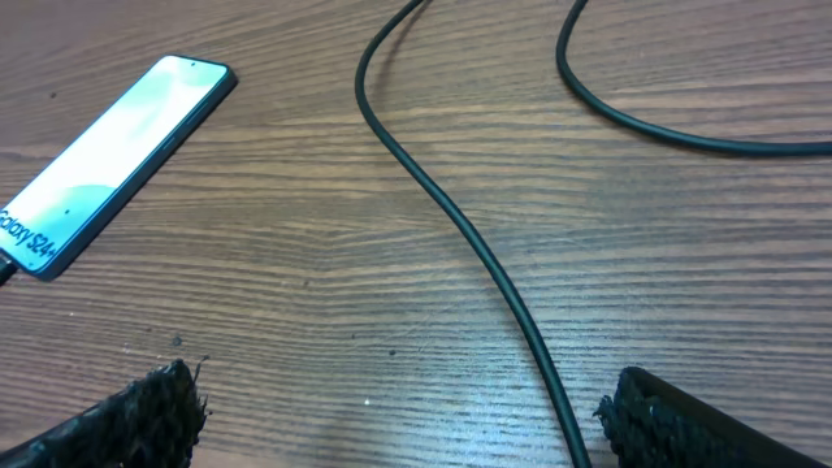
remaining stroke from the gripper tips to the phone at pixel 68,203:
14.4cm
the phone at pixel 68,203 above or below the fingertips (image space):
Above
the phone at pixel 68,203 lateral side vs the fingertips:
Left
